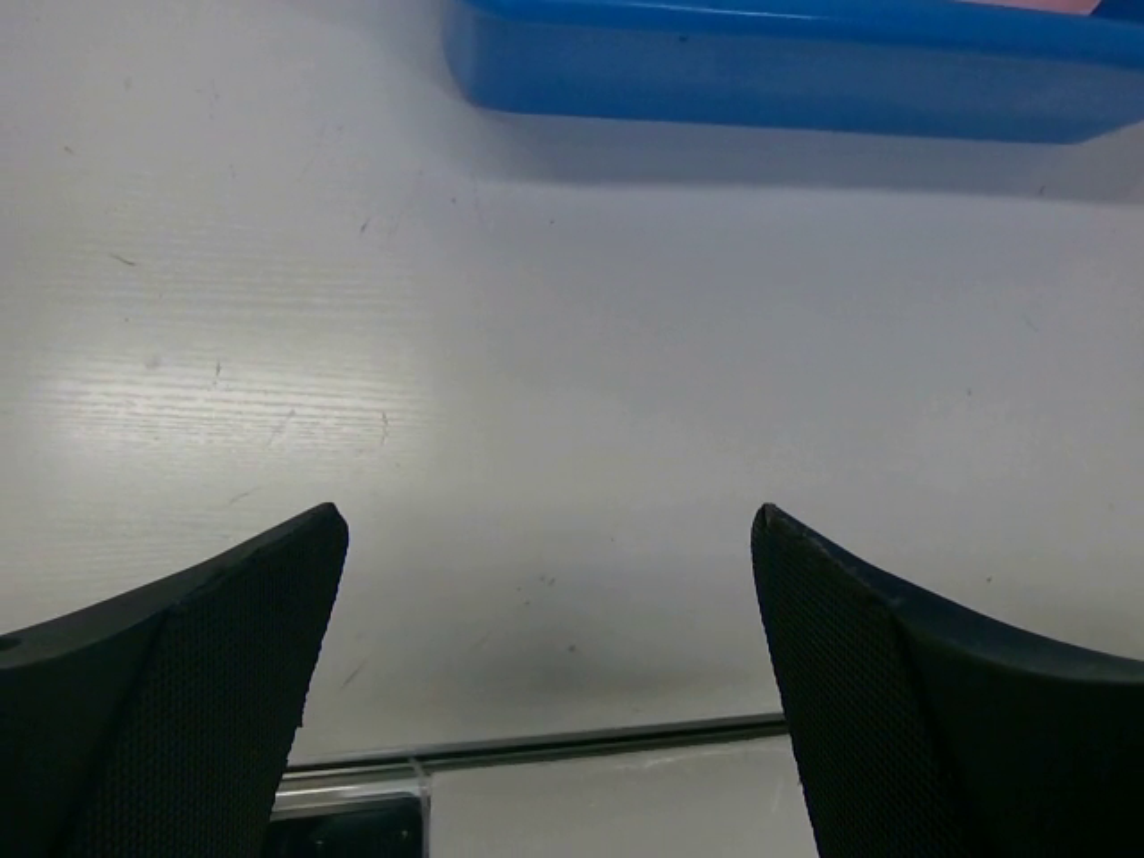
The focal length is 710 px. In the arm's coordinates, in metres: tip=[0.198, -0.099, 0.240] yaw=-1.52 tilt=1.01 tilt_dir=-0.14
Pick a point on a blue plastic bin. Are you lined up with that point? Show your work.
Blue plastic bin: pixel (887, 67)
Where the gripper would land, going straight down: (436, 507)
Gap right in the picture ~ 0.202 m
Gap up in the picture ~ 0.220 m
Picture right, in the arm's axes = (cos(yaw), sin(yaw)) = (cos(-1.52), sin(-1.52)) = (0.051, -0.999)
Picture up, in the arm's axes = (-sin(yaw), cos(yaw)) = (0.999, 0.051)
Move = gap right * picture right + gap up * picture up = 0.202 * (0.051, -0.999) + 0.220 * (0.999, 0.051) = (0.230, -0.191) m
Target = tip + move = (0.198, -0.099) + (0.230, -0.191) = (0.428, -0.290) m
Length of the move = sqrt(0.230**2 + (-0.191)**2) = 0.299 m
Lined up (within 0.02 m)? 0.299 >= 0.02, so no
